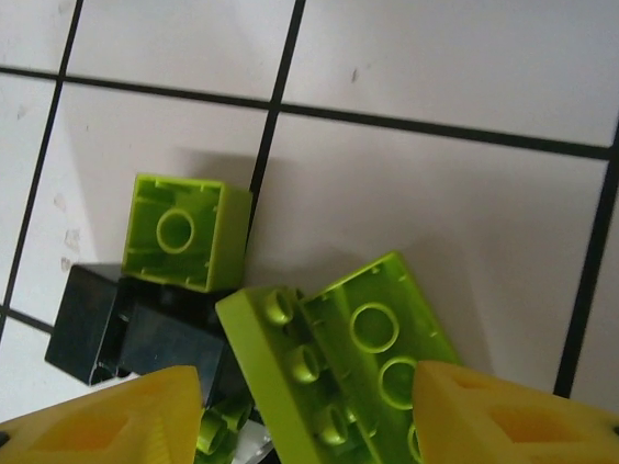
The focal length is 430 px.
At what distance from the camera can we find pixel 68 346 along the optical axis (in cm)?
12.5

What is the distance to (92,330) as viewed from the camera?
0.123m

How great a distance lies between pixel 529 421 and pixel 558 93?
0.090 m

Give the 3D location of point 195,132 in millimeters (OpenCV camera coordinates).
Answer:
(-41, -36, 154)

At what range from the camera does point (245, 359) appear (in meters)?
0.109

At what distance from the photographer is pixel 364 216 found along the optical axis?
133mm

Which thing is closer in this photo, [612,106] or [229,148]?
[612,106]

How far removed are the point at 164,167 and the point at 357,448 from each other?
0.369 feet

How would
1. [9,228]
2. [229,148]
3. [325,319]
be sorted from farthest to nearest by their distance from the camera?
[9,228]
[229,148]
[325,319]

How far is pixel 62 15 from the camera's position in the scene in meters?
0.178

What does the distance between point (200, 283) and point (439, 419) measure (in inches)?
2.88

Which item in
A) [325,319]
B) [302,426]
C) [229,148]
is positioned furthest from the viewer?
[229,148]

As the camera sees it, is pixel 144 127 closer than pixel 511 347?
No

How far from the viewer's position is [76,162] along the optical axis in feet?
0.557

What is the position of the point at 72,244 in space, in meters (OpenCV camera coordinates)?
(-0.093, 0.005, 0.167)

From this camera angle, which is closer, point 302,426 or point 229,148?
point 302,426

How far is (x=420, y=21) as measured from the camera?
132 millimetres

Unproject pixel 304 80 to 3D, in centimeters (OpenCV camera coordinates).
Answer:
(-0.2, -5.0, 14.3)

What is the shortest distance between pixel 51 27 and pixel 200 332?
15.5 cm

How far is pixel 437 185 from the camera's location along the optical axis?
128 millimetres

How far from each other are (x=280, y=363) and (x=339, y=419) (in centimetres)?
2.0

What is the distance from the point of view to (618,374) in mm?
111

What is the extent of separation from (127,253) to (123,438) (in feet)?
0.255
